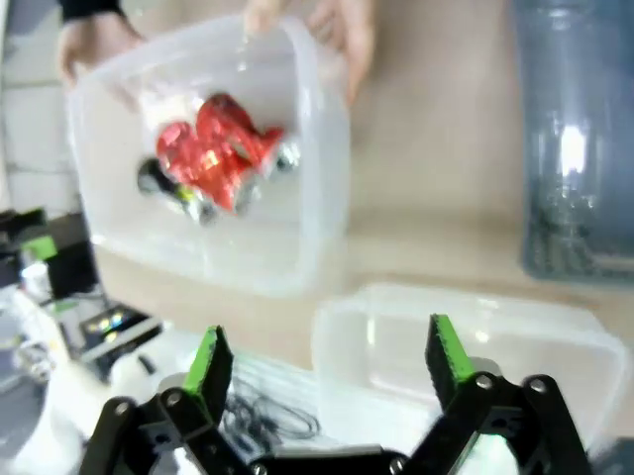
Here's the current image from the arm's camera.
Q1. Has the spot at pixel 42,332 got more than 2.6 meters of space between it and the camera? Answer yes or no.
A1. no

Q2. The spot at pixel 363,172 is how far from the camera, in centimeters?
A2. 39.6

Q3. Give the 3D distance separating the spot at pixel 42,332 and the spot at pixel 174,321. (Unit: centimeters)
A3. 144.5

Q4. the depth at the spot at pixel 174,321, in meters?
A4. 0.667

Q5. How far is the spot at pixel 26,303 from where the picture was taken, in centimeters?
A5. 150.0

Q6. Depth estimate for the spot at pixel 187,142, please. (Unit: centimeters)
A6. 31.2

